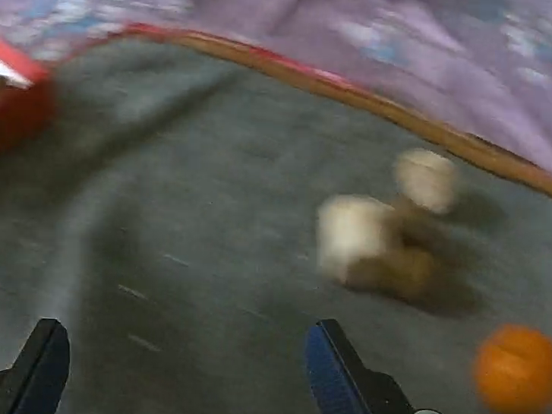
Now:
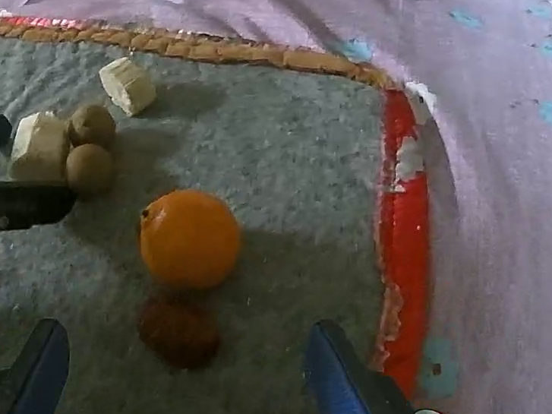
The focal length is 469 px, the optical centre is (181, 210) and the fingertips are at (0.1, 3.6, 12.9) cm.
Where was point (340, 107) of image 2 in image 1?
out of view
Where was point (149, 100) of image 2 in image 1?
[453, 206]
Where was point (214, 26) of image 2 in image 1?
[480, 129]
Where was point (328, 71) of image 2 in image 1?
out of view
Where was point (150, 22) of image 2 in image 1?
[423, 106]
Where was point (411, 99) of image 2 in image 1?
out of view
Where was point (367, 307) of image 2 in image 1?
out of view
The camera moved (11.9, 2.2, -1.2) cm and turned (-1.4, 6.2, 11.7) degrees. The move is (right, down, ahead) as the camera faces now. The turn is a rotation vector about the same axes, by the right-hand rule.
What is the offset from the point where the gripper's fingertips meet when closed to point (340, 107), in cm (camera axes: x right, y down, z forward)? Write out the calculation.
Match in image 1: out of view, so can't triangulate
Estimated depth ≈ 20.0 cm
Right of the camera ≈ 7.2 cm
Down from the camera ≈ -4.7 cm
Offset = (right, down, depth) - fingertips = (7.2, -4.7, 20.0) - (0.1, 3.6, 12.9) = (7.1, -8.3, 7.1) cm
Would closing now pinch that exact spot? no
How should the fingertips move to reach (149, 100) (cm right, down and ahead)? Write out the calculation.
Match in image 1: (453, 206)
Lens distortion: too large to triangulate
Estimated depth ≈ 22.1 cm
Right of the camera = (x - centre x) · depth / focal length = (149 - 181) · 22.1 / 469 = -1.5 cm
Down from the camera = (y - centre y) · depth / focal length = (100 - 210) · 22.1 / 469 = -5.2 cm
Offset = (right, down, depth) - fingertips = (-1.5, -5.2, 22.1) - (0.1, 3.6, 12.9) = (-1.6, -8.8, 9.2) cm
Would closing now pinch that exact spot? no
